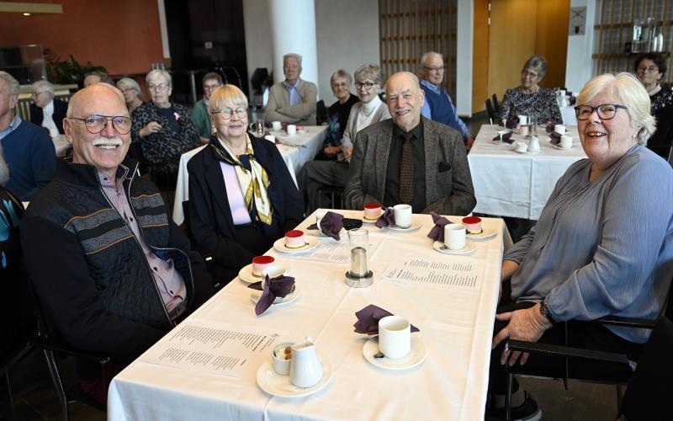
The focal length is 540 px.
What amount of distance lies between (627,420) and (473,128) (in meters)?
9.31

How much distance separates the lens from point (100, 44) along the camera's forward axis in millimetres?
11797

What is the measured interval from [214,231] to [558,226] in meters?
1.60

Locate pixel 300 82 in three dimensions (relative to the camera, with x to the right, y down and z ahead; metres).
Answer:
(-0.41, -1.49, 6.20)

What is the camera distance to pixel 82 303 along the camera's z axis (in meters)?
1.69

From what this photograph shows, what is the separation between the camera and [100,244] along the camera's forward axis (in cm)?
179

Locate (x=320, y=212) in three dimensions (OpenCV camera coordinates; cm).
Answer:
(-8, 1, 261)

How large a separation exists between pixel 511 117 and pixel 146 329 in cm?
388

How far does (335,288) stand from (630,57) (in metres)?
9.64

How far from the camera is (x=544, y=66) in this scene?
5215 mm

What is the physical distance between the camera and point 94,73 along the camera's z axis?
6.13 meters

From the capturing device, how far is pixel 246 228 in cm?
277

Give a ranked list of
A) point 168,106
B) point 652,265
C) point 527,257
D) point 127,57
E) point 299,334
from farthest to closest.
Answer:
point 127,57, point 168,106, point 527,257, point 652,265, point 299,334

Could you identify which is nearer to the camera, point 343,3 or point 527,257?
point 527,257

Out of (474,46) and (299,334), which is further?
(474,46)

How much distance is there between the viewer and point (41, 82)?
18.6 ft

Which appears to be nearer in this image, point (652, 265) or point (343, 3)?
point (652, 265)

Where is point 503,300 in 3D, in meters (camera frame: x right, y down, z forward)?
(0.70, 0.37, 2.23)

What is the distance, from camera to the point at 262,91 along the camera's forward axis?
1159 centimetres

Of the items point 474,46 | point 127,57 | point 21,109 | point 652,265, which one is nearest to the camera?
point 652,265

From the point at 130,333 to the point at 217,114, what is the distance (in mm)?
1357

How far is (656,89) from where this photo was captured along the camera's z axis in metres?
5.07

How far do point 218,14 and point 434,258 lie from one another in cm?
1288
